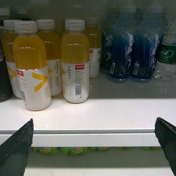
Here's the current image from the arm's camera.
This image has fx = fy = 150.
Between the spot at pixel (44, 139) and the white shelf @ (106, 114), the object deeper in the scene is the white shelf @ (106, 114).
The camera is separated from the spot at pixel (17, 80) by 0.334 meters.
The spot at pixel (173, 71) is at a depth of 0.457 meters.
